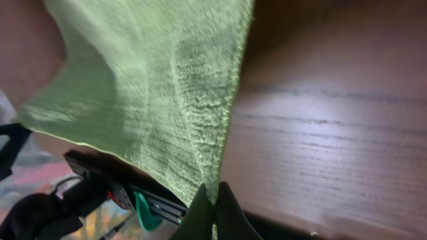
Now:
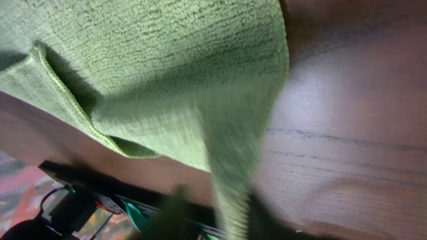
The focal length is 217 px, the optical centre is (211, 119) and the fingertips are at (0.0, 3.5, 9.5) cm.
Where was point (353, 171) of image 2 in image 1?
[376, 138]
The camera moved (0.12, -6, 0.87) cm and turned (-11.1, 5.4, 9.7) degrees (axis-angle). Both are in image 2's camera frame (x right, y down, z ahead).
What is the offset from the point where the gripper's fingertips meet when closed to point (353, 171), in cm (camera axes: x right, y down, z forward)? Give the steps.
In image 1: (376, 138)
Lens distortion: small
Corrected for the turn = (376, 138) rotated by (11.1, -5.4, -9.7) degrees = (345, 71)
Shift in y = 71 - 171 = -100 px
Pixels from centre = 71 - 119 = -48 px
Depth = (focal length * move down - pixels from centre * move ahead) / shift = (217 * (-6) - (-48) * 0.87) / (-100) = (-1302 - (-41.76)) / (-100) = -1260.24 / (-100) = 12.6 cm
Right of the camera = (x - centre x) * depth / focal length = (353 - 211) * 12.6 / 217 = 8.2 cm
Down from the camera = (y - centre y) * depth / focal length = (171 - 119) * 12.6 / 217 = 3.0 cm
Offset = (right, down, depth) - fingertips = (8.2, 3.0, 12.6) - (0.0, 3.5, 9.5) = (8.2, -0.5, 3.1) cm
Is that point where the fingertips would close? no
